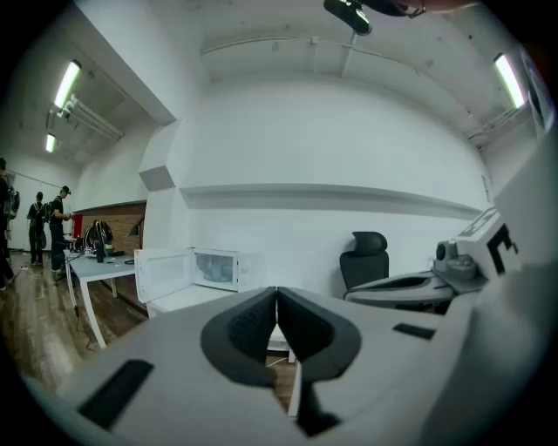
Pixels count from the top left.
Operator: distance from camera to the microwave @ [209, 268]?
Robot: 0.780 meters
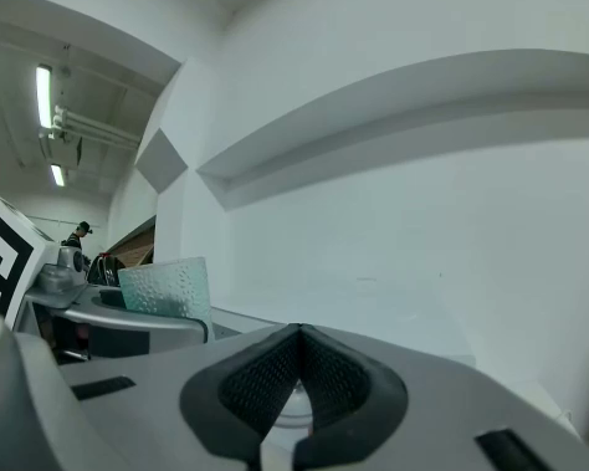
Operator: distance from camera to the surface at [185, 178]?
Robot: 0.694 meters
